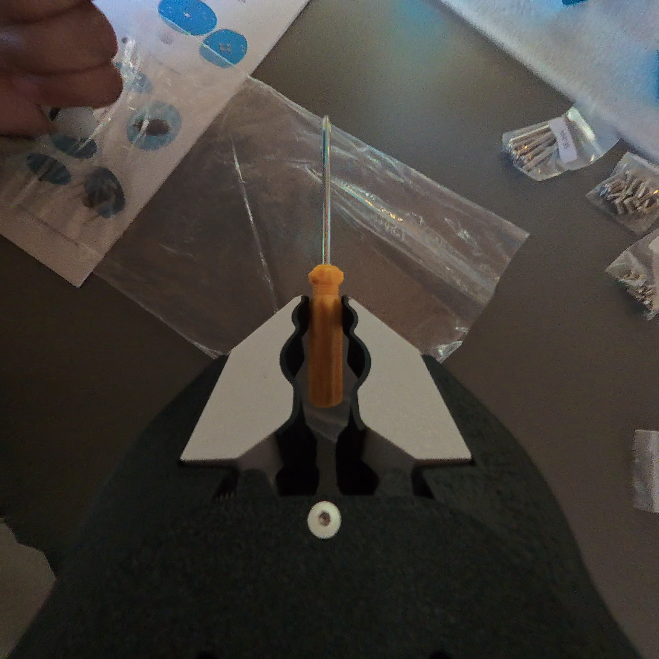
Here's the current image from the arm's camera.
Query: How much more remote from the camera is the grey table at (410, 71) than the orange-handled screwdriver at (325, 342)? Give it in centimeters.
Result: about 6.3 cm
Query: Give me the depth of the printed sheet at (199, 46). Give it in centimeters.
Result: about 20.9 cm
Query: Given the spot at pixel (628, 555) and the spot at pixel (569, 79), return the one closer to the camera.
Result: the spot at pixel (628, 555)
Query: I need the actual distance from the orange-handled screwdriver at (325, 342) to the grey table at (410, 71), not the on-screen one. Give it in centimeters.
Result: about 21.0 cm
